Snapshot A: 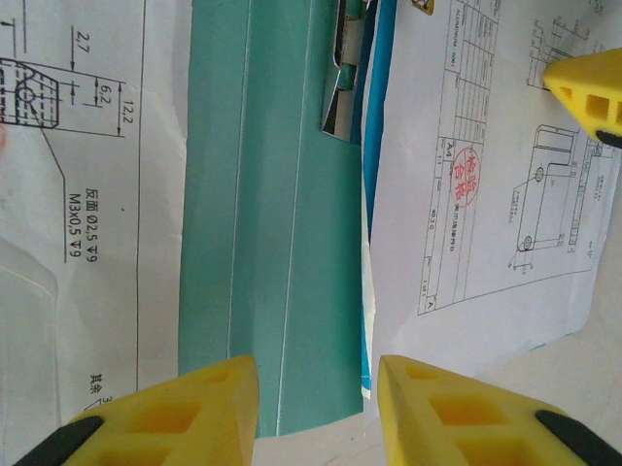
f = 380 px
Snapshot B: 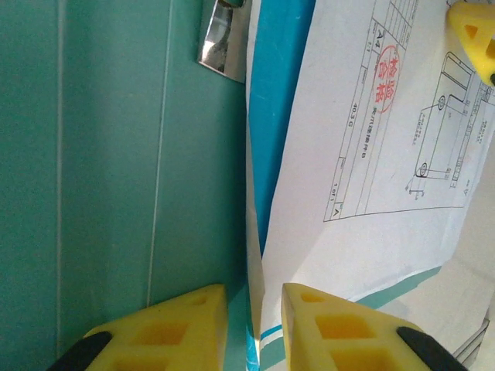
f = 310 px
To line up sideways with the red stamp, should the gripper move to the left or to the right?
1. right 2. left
1.
